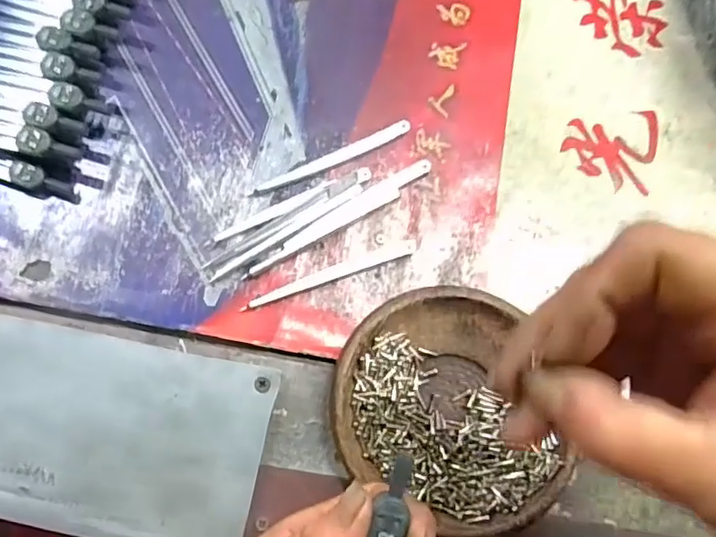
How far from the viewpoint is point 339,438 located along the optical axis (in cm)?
26.2

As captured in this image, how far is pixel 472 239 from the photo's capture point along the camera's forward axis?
31.2cm

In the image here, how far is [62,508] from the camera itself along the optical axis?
24.2 centimetres

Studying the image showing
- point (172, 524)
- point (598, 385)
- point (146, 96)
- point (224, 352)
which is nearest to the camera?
point (598, 385)

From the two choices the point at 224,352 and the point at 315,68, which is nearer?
the point at 224,352

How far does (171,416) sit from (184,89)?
18.1 centimetres

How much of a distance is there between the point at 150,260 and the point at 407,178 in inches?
5.66

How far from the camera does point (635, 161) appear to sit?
0.336 m

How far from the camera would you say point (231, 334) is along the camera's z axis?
0.922ft

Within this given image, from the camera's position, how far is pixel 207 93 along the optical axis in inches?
12.57

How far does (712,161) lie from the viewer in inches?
13.47

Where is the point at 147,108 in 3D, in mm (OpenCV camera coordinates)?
(-118, -89, 315)

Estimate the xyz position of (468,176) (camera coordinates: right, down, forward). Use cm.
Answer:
(5.8, -4.8, 32.3)

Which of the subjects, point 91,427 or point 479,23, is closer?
point 91,427

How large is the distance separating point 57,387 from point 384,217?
18.9 cm

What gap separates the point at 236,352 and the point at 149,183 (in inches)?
4.06

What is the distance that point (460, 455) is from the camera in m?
0.271

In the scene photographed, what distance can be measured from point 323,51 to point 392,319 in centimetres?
16.2

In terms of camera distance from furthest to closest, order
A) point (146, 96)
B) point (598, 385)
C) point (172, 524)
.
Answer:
point (146, 96), point (172, 524), point (598, 385)

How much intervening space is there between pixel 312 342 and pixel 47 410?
13.4 centimetres

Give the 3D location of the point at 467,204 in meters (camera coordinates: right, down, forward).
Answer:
(0.057, -0.033, 0.318)

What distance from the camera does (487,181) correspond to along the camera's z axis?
32.2 cm
